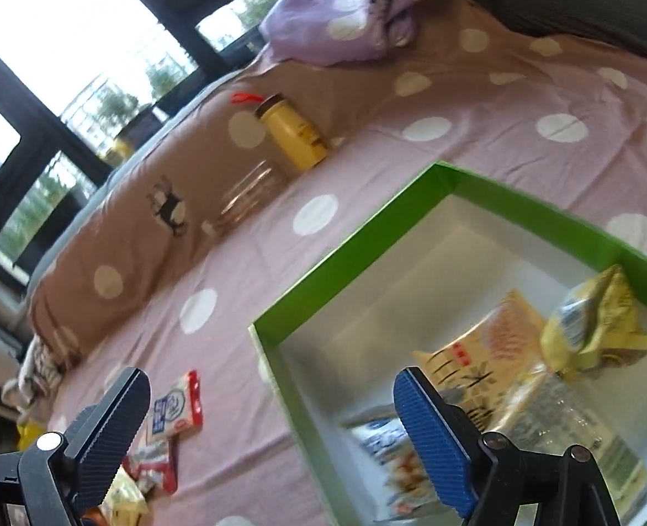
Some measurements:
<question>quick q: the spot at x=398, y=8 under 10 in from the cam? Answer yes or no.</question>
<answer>no</answer>
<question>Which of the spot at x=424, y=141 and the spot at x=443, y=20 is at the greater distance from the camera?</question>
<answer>spot at x=443, y=20</answer>
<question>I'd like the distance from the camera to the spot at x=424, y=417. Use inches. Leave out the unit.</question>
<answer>3.6</answer>
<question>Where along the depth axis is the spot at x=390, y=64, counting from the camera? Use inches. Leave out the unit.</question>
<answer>21.3</answer>
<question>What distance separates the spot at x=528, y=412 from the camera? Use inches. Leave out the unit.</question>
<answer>5.6</answer>
